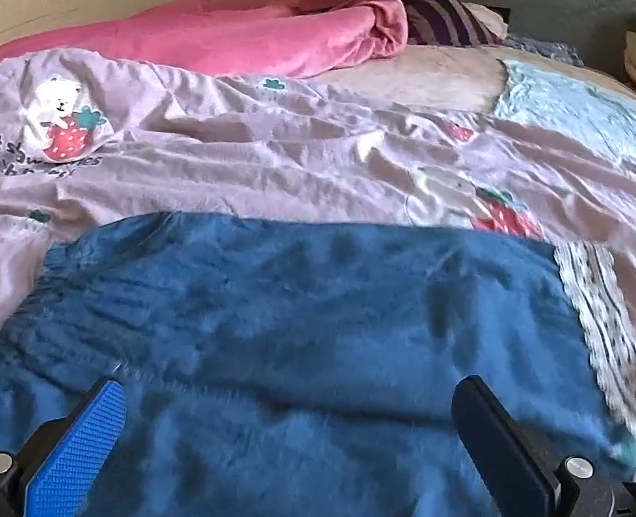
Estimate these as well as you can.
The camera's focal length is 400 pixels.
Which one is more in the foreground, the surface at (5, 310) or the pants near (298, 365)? the pants near (298, 365)
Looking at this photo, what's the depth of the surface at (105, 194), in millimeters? 385 mm
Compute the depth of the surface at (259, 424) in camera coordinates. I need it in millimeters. 201 mm
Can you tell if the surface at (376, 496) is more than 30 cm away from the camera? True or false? false
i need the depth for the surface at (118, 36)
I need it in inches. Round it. 25 in
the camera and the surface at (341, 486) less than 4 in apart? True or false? false
